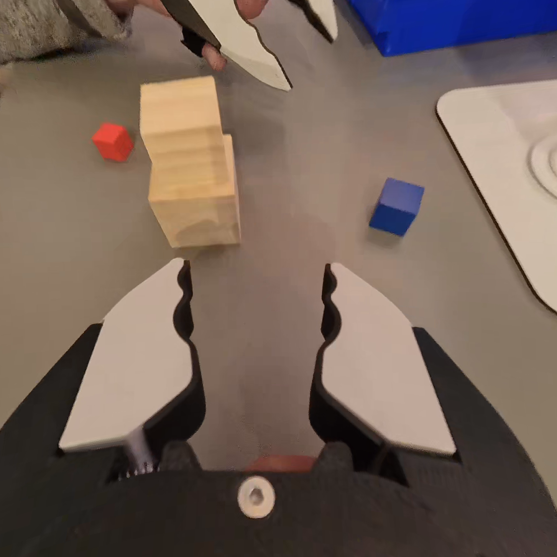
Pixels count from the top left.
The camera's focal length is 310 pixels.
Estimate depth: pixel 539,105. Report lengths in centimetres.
It's 28.9 centimetres away.
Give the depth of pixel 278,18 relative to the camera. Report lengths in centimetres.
36.5 centimetres from the camera.
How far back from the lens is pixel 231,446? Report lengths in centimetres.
Estimated at 16.3 centimetres.
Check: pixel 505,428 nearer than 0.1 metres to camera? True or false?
True
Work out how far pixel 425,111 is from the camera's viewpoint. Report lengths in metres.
Close to 0.290 metres.
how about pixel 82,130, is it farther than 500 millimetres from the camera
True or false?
False
